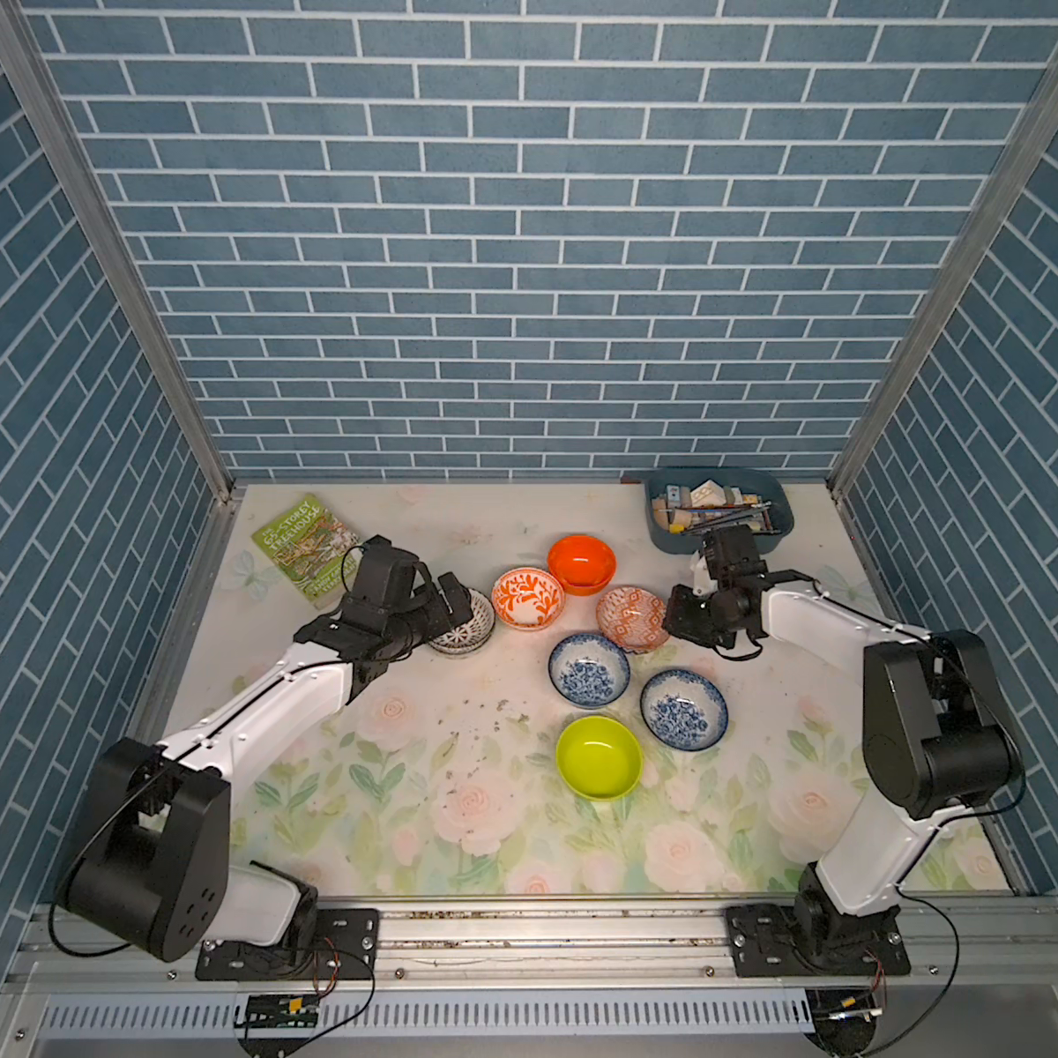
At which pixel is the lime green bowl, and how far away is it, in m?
(601, 758), 0.893 m
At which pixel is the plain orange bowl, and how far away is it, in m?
(580, 564), 1.080 m
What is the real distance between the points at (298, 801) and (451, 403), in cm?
67.0
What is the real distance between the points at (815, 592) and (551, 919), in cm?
49.7
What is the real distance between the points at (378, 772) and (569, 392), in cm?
67.6
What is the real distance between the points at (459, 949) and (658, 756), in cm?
34.9
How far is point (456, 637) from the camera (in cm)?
98.9
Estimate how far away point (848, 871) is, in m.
0.625
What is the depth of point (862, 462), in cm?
121.1
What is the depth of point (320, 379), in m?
1.094
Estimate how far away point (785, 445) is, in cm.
121.0
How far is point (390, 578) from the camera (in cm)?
67.2
